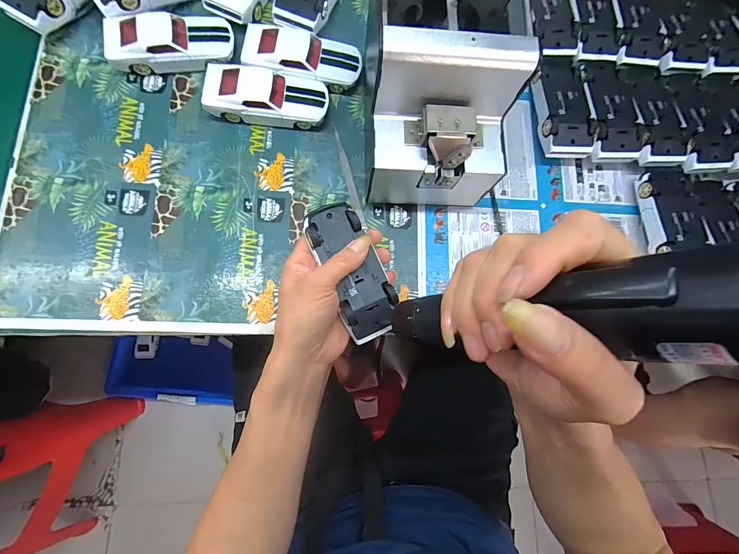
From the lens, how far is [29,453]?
2.249ft

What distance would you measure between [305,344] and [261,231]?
0.149 metres

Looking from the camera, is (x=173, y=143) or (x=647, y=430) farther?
(x=647, y=430)

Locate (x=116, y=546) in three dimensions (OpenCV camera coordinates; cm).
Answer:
(-69.7, 74.3, 92.1)

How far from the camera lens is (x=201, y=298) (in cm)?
34.0

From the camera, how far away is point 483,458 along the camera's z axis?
0.494 meters

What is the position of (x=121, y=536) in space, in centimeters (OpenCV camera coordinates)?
(-68.9, 72.2, 93.1)

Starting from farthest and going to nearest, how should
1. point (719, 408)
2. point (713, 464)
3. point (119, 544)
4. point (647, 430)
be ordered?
1. point (713, 464)
2. point (119, 544)
3. point (647, 430)
4. point (719, 408)

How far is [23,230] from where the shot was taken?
0.335 m

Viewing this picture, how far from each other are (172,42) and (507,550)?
0.710 m

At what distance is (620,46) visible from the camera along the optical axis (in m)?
0.408

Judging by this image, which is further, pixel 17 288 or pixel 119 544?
pixel 119 544

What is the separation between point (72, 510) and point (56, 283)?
998mm

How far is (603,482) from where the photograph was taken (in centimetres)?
24.1

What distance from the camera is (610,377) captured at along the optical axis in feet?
0.398

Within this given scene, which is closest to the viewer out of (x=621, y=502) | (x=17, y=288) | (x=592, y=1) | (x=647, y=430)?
(x=621, y=502)

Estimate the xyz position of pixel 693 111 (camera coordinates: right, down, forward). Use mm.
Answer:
(383, -196, 396)

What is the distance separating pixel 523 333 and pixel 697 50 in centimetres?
53.2

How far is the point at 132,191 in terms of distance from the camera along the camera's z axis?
13.84 inches

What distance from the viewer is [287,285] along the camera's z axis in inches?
11.28

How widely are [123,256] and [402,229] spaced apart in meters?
0.290

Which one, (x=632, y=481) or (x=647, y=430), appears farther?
(x=647, y=430)

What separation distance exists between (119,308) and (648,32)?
2.215ft
